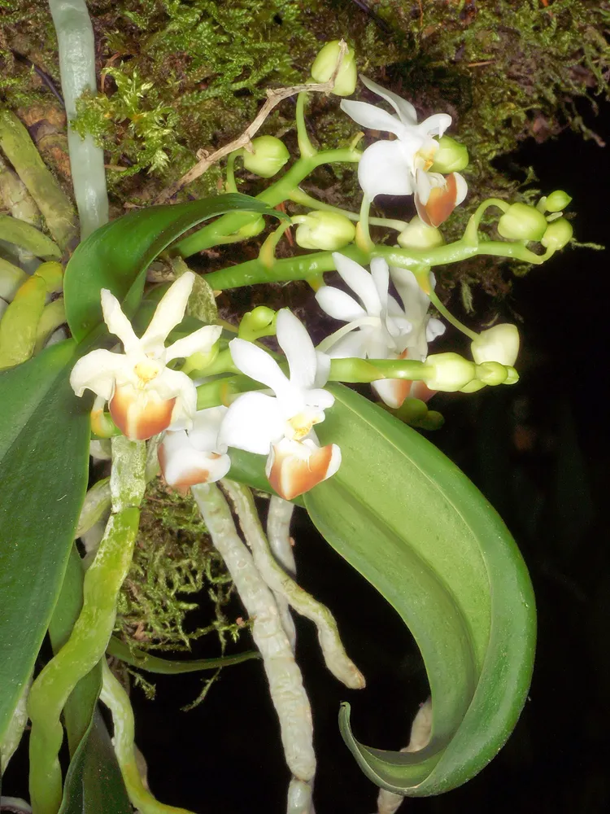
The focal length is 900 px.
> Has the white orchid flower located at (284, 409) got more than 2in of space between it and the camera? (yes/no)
yes
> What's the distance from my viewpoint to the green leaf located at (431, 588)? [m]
0.105m
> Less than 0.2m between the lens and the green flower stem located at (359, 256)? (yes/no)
yes
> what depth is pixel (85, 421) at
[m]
0.095m
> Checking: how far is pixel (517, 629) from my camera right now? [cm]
9.5cm
